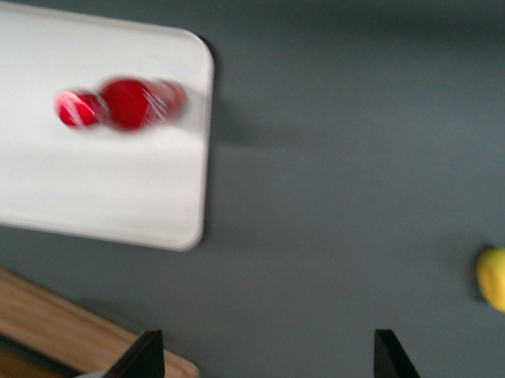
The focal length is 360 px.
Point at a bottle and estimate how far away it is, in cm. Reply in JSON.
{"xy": [128, 104], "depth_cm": 29.1}
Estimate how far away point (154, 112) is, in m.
0.32
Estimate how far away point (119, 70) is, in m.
0.41
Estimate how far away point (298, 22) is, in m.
0.39
